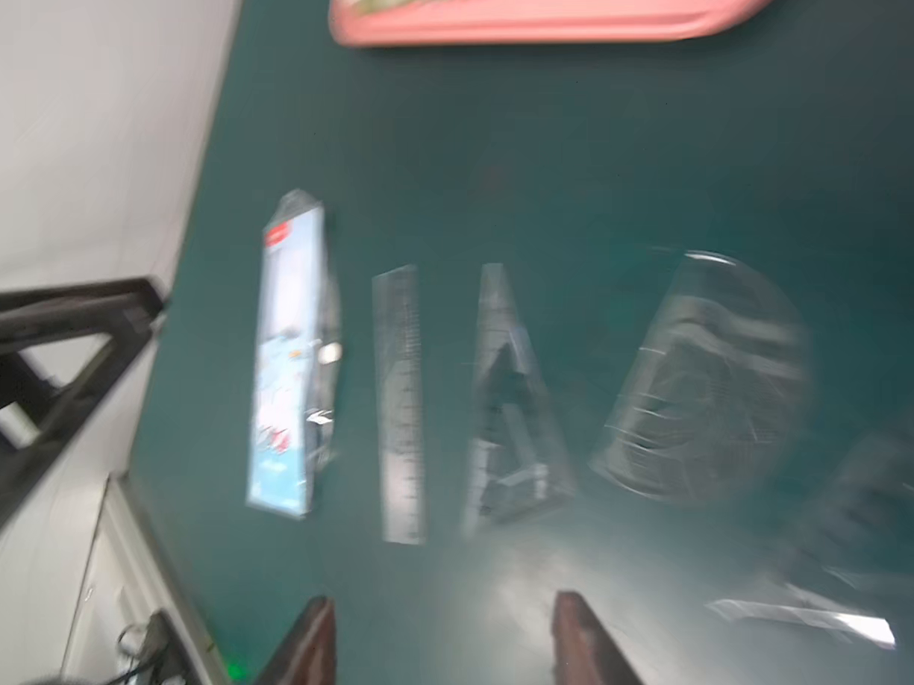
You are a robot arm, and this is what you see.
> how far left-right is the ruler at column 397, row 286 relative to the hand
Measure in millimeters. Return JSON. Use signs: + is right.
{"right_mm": -28}
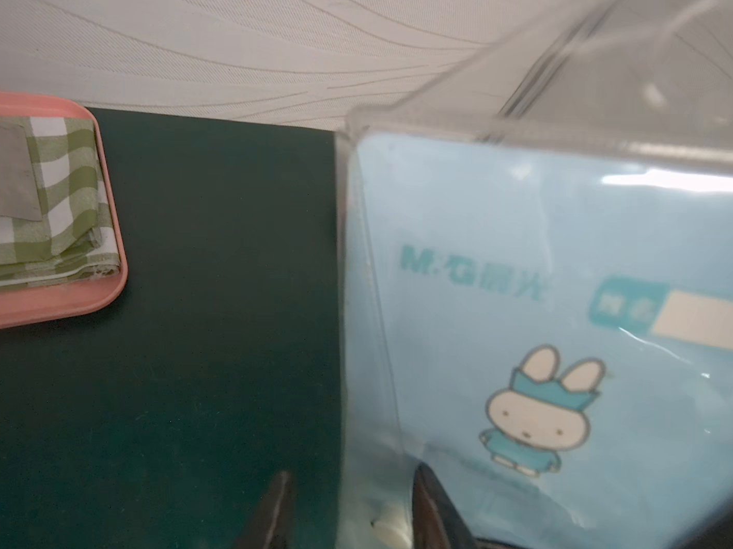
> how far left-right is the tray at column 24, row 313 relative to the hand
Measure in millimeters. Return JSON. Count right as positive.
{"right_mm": -229}
